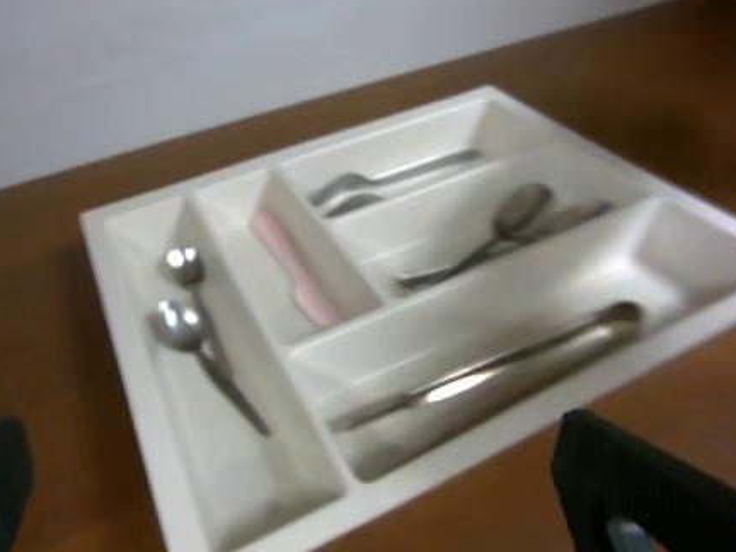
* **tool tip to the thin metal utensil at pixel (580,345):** 35 centimeters
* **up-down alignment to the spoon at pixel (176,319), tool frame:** 15 centimeters down
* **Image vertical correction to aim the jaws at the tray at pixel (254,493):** down
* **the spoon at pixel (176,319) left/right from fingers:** 9 centimeters left
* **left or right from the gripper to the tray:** left
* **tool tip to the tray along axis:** 16 centimeters
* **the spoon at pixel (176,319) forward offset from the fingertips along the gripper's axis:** 27 centimeters
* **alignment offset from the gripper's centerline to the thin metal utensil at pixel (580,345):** 20 centimeters right, then 16 centimeters down
